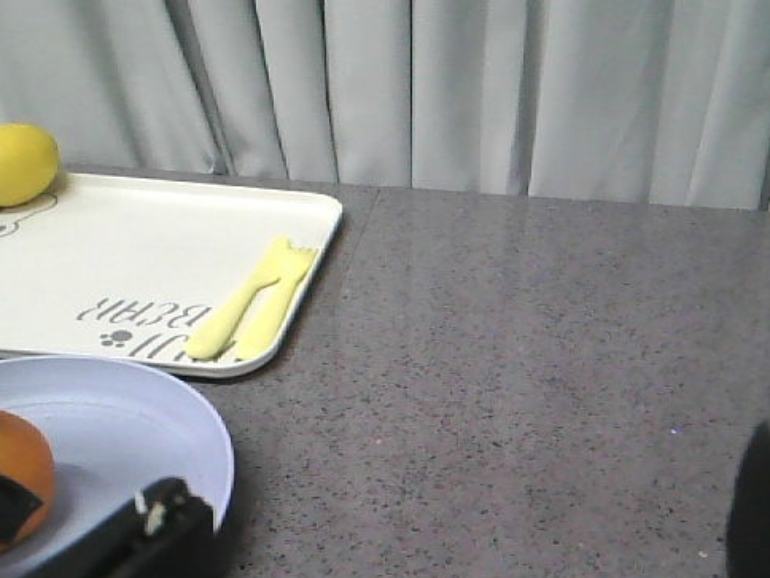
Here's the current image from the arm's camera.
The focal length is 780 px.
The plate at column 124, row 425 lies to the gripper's left.
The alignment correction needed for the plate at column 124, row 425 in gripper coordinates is 18.5 centimeters to the left and 14.1 centimeters down.
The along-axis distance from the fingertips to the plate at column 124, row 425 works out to 28.8 centimeters.
